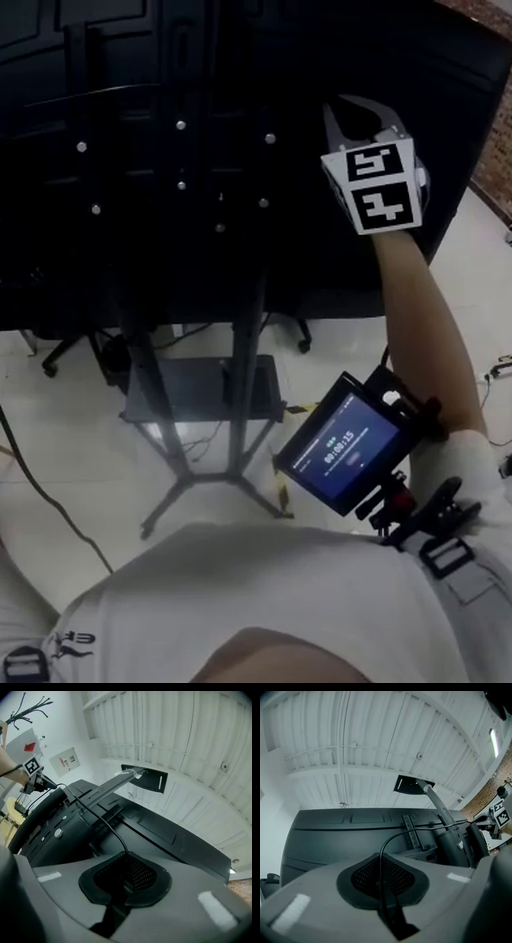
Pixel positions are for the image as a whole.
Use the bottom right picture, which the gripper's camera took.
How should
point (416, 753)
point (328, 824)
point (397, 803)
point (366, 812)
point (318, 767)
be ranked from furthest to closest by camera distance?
point (397, 803), point (416, 753), point (318, 767), point (366, 812), point (328, 824)

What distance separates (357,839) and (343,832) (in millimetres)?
57

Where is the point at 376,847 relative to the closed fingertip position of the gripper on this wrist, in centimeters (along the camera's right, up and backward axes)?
(-2.6, -3.6, -10.1)

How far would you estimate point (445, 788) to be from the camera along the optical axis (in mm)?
1877

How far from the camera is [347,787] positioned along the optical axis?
1.412 meters

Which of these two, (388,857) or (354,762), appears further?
(354,762)

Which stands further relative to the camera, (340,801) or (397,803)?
(397,803)

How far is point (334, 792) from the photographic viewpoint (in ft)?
4.616

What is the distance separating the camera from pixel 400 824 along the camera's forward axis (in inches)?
11.25

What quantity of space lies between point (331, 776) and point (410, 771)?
5.231ft

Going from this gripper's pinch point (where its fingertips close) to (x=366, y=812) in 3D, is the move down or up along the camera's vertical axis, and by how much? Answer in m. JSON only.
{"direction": "up", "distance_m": 0.074}

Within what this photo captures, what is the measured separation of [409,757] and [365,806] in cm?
156.9

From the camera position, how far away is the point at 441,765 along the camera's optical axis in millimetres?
1323

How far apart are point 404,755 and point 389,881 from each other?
161.8 cm

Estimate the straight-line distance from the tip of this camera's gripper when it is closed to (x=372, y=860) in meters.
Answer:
0.026

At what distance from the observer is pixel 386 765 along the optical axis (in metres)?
1.229

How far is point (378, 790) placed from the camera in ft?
5.442

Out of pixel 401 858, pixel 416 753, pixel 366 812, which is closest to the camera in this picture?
pixel 401 858

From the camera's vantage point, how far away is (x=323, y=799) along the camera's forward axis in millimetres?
1475

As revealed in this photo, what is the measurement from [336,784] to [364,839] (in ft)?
5.302

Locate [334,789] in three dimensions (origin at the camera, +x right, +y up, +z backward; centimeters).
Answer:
(-112.5, 60.8, -135.6)

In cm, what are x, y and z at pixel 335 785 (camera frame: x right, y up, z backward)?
(-104.4, 66.5, -129.3)

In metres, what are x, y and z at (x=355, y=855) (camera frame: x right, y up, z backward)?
(-0.084, -0.108, -0.182)

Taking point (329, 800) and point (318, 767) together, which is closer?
point (318, 767)

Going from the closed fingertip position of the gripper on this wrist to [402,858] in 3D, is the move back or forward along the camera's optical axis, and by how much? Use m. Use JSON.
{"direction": "back", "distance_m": 0.021}

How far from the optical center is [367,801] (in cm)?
187.6

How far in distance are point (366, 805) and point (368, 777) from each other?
0.821 meters
